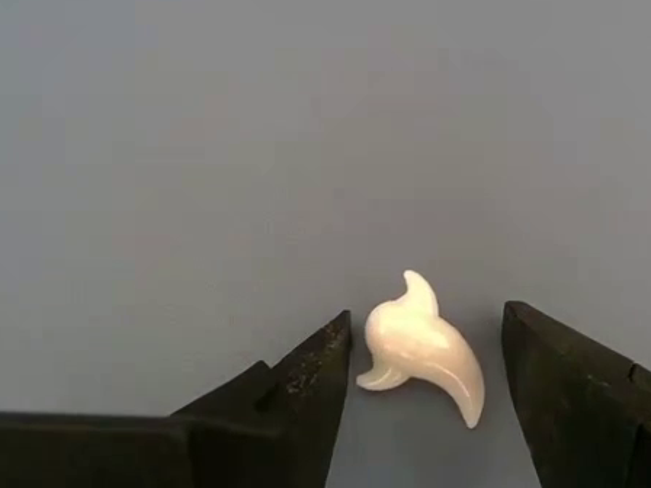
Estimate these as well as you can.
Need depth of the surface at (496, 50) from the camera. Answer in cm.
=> 12.7 centimetres.
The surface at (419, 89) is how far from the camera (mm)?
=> 125 millimetres.
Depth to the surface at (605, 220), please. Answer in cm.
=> 11.2 centimetres.
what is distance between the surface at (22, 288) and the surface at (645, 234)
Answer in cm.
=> 15.0 centimetres.
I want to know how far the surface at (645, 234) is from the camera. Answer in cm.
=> 11.0 centimetres.
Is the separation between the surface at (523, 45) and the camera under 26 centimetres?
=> Yes.
